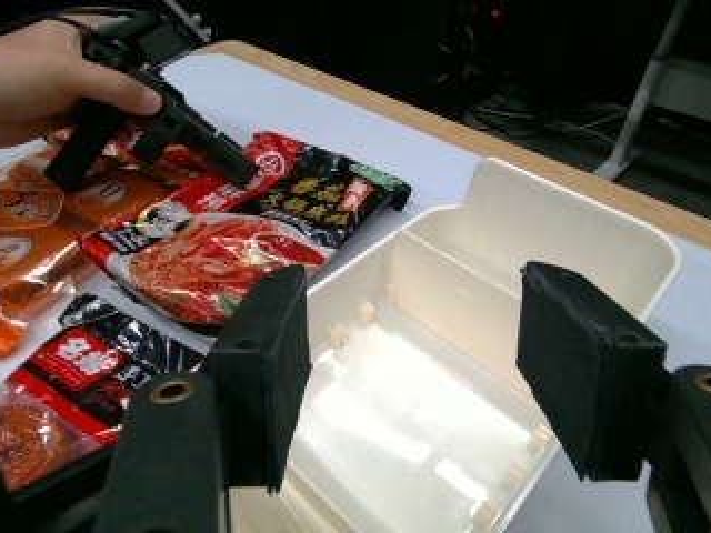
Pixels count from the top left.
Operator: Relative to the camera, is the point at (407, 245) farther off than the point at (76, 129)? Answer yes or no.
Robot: No
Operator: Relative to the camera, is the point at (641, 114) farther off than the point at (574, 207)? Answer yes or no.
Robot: Yes
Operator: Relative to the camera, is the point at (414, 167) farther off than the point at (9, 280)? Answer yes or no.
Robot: Yes
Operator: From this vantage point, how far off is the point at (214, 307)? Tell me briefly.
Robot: Seen from the camera, the point at (214, 307) lies at a depth of 284 millimetres.
